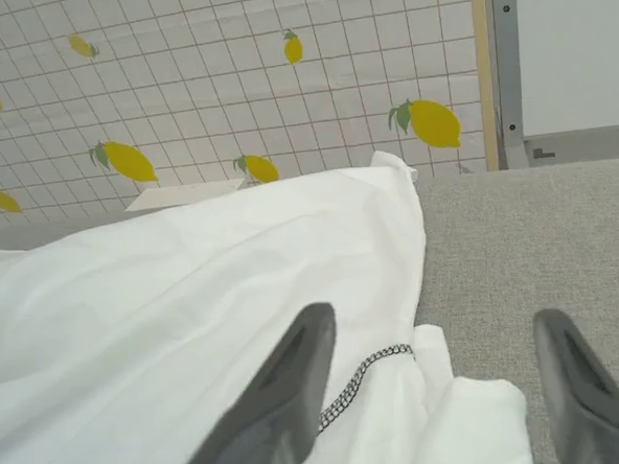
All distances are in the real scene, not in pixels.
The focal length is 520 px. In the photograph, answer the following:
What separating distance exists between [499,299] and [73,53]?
0.936 m

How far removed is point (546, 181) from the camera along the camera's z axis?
0.350 m

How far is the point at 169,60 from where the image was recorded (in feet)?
3.072

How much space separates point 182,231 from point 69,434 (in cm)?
14.7

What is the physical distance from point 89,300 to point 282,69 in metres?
0.654

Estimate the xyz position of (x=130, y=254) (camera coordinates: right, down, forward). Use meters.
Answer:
(-0.109, 0.015, 0.348)

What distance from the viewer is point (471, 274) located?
0.273 m

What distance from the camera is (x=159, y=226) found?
368mm

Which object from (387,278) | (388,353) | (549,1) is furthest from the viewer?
(549,1)

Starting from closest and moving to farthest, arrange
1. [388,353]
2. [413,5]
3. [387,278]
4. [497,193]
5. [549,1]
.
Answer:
[388,353] < [387,278] < [497,193] < [413,5] < [549,1]

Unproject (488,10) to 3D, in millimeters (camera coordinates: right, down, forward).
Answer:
(295, -366, 834)

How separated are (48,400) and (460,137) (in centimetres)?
75.0

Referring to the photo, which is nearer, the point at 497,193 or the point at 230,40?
the point at 497,193

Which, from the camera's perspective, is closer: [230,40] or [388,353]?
[388,353]

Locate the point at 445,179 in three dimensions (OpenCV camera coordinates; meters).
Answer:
(0.106, -0.041, 0.393)

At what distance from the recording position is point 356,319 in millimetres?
254

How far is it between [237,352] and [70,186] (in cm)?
100.5

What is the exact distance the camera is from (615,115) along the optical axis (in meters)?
0.943

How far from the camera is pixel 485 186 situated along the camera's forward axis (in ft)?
1.204

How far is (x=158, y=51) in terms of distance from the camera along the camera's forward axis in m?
0.933

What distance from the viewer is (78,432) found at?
253 millimetres

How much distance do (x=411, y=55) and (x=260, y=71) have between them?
0.826 feet

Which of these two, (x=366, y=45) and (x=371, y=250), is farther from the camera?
(x=366, y=45)
